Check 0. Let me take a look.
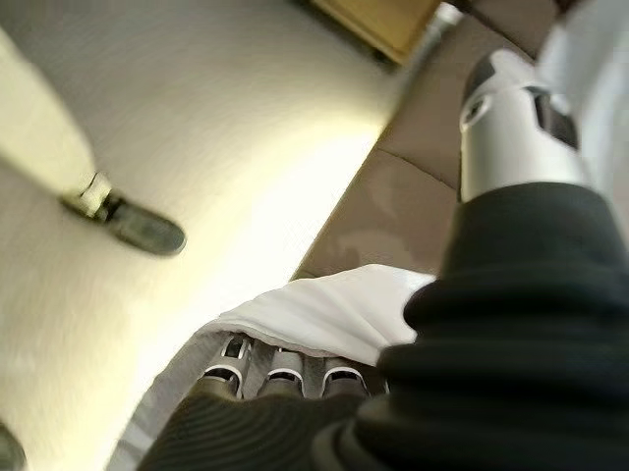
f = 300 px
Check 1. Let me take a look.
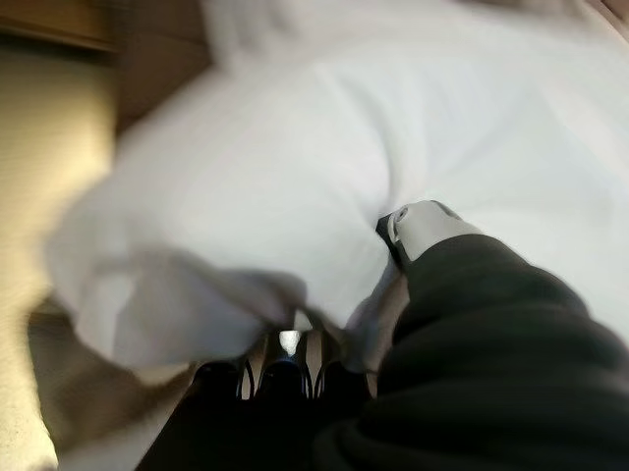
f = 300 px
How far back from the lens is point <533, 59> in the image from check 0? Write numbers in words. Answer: fifty-three centimetres
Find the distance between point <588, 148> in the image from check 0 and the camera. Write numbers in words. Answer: thirty-three centimetres
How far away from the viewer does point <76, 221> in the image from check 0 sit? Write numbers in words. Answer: forty-four centimetres
